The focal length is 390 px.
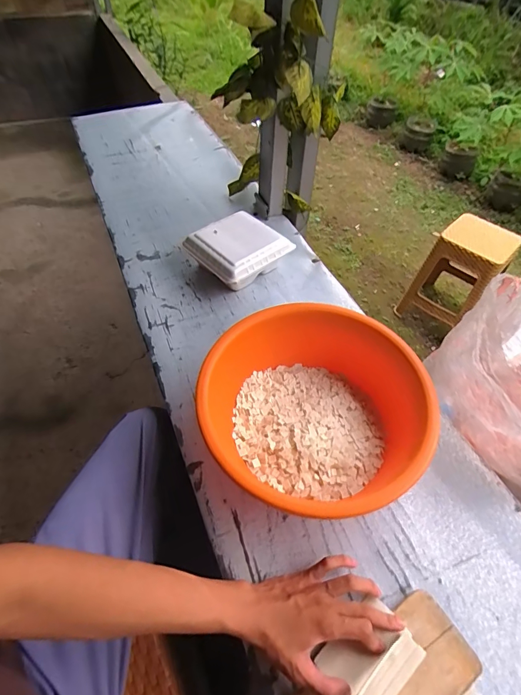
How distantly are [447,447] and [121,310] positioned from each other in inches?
62.63

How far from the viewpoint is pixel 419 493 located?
0.55m

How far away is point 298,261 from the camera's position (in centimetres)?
82.7

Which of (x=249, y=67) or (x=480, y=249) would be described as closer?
(x=249, y=67)

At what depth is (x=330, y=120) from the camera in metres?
0.81

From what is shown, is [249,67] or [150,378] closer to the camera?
[249,67]

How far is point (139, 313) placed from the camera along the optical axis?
780mm

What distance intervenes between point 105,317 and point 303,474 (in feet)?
5.14

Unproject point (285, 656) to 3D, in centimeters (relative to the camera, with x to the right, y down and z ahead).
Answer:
(2.6, 32.2, 40.6)

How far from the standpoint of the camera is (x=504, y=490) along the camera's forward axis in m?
0.55

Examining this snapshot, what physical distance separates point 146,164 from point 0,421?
110.7 centimetres

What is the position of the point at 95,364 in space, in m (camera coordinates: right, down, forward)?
(-0.716, 0.075, 1.693)

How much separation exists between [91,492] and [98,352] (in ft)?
4.17

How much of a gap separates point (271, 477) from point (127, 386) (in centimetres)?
116.5

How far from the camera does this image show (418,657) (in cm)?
42.3

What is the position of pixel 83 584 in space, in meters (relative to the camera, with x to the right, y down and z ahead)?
(-0.152, 0.204, 0.336)

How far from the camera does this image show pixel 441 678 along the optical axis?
411mm

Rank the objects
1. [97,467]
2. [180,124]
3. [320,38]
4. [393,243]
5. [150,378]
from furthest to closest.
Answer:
[393,243], [150,378], [180,124], [320,38], [97,467]

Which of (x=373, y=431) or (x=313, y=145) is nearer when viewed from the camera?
(x=373, y=431)

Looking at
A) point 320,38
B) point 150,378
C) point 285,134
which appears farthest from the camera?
point 150,378

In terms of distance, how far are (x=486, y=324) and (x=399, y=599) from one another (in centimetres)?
35.4

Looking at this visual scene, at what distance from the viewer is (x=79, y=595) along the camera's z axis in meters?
0.33

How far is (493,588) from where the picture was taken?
475 millimetres
